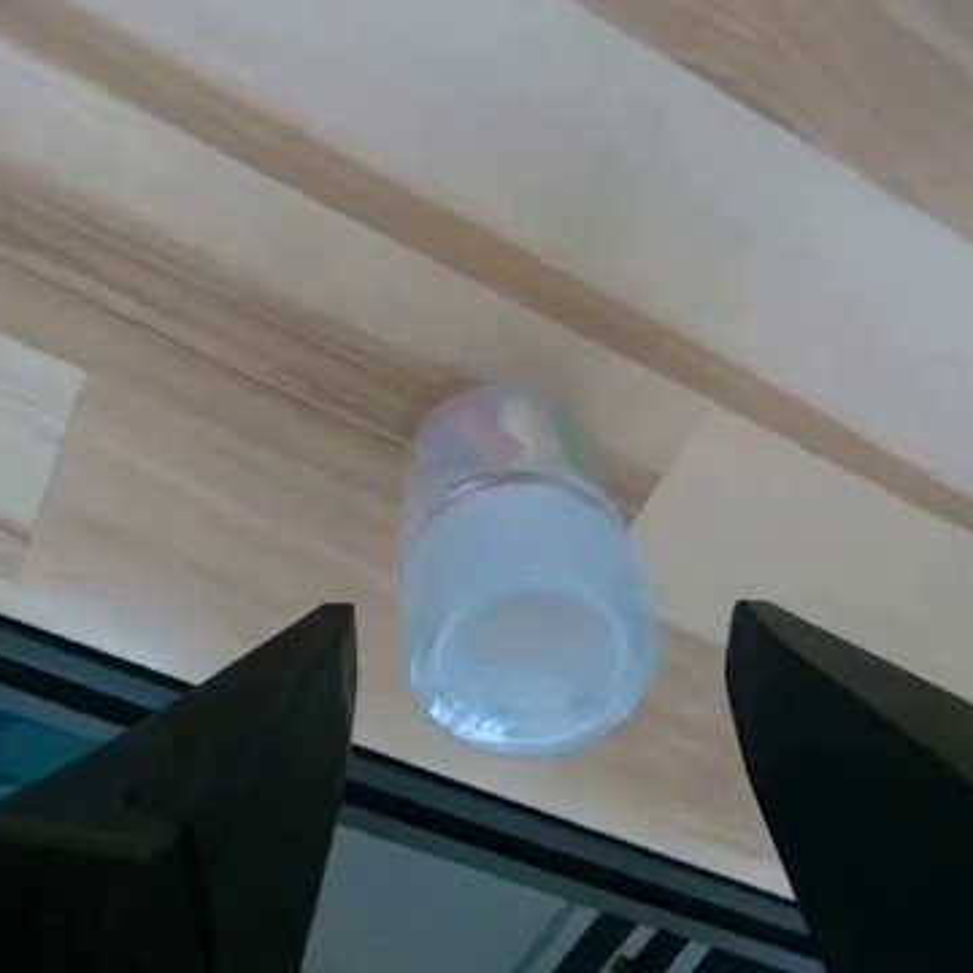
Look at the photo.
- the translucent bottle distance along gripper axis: 0.5 centimetres
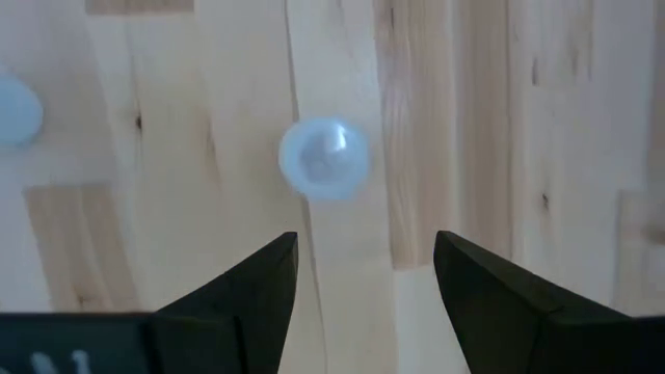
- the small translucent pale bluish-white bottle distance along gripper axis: 2.1 centimetres
